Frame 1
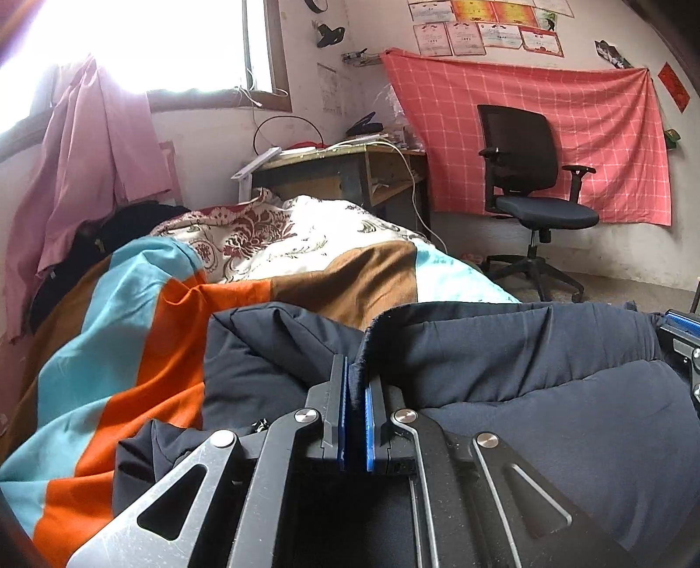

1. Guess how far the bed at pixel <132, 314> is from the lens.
21.0 cm
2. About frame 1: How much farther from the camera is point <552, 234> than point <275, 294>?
100.8 cm
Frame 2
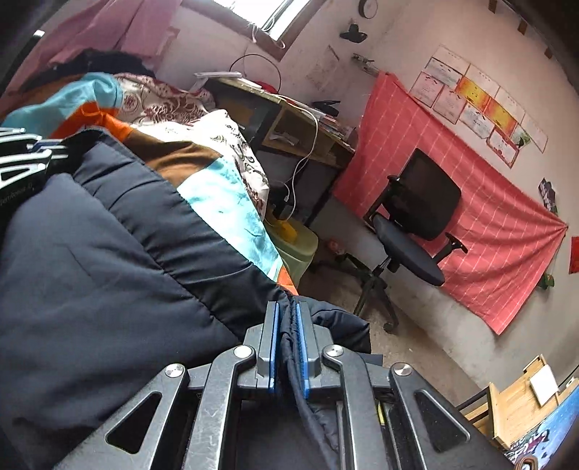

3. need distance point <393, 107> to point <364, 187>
63.7 cm
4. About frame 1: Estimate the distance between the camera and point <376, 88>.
128.3 cm
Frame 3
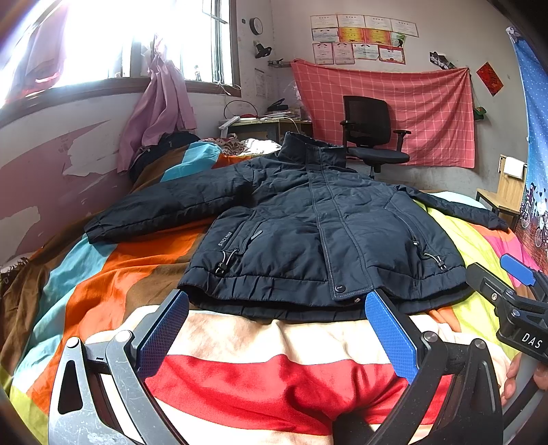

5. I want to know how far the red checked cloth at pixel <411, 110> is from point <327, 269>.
210.6 cm
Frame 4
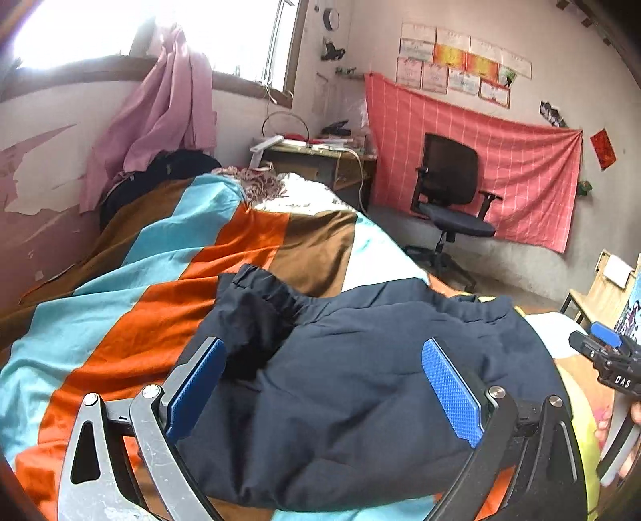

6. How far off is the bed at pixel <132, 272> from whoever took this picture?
31.6 cm
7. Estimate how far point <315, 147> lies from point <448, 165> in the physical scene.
107.0 cm
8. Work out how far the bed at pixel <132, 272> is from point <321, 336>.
32.5 cm
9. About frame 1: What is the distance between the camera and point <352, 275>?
29.5 cm
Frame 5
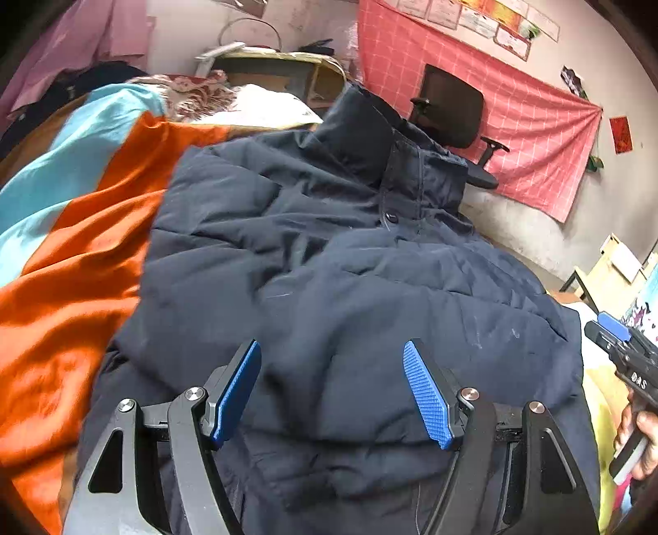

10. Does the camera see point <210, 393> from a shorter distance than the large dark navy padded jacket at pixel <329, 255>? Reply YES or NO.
YES
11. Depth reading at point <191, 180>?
19.2 cm
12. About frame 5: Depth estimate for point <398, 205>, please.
29.5 cm
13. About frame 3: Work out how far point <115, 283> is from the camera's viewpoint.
26.2 cm
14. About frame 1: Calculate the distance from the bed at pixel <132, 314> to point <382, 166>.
66.7 cm
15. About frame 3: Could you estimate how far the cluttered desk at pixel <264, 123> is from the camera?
105.8 cm
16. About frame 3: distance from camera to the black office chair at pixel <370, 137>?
163.7 cm
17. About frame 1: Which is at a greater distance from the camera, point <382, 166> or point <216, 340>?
point <382, 166>
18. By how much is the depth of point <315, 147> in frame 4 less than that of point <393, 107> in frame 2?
26.7 cm
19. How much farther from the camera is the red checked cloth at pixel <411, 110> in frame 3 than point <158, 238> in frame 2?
137.0 cm
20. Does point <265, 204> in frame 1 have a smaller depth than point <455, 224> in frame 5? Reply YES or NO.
NO
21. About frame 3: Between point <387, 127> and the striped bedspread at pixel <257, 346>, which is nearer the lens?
the striped bedspread at pixel <257, 346>
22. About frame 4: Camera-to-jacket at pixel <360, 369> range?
20.5 cm
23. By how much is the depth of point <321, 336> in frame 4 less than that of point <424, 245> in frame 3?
10.4 cm
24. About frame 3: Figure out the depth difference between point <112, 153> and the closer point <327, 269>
27.9 cm
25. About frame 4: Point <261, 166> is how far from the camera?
86.9 cm
